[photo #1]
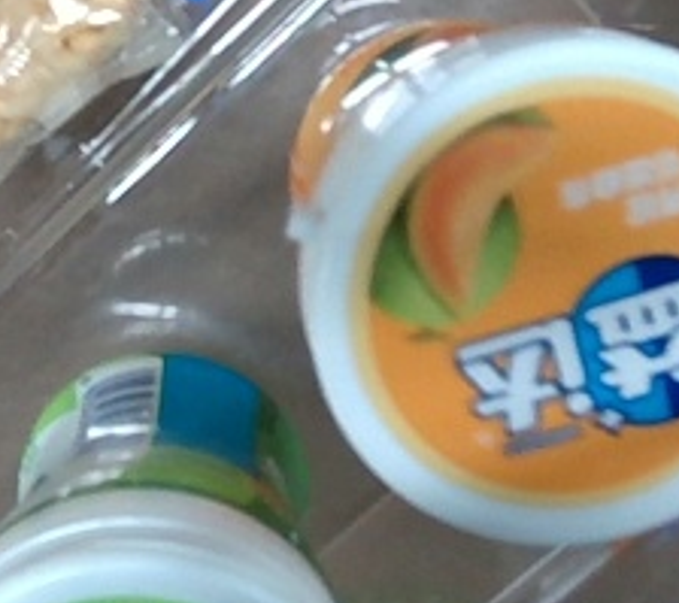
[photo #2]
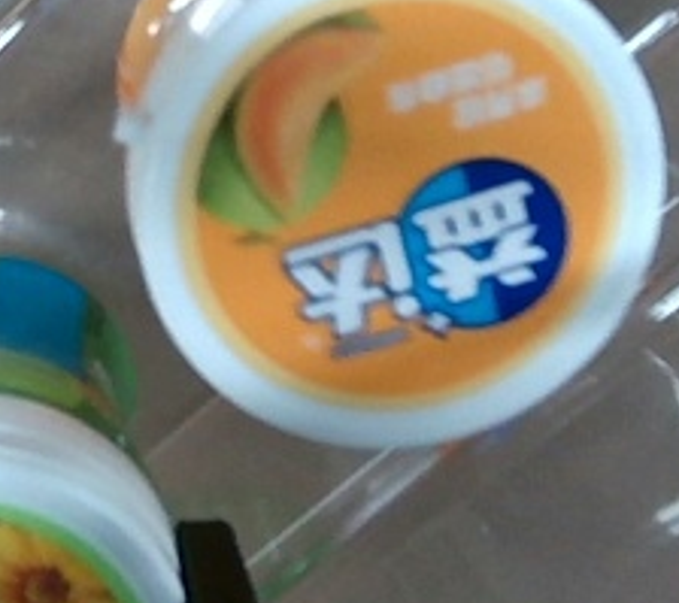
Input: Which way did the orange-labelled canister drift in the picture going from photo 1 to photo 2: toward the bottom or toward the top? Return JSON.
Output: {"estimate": "toward the top"}
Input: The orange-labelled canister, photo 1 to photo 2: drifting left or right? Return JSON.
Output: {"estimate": "left"}
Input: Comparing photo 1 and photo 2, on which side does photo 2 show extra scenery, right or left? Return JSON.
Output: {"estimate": "right"}
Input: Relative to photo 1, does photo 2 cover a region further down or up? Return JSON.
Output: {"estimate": "down"}
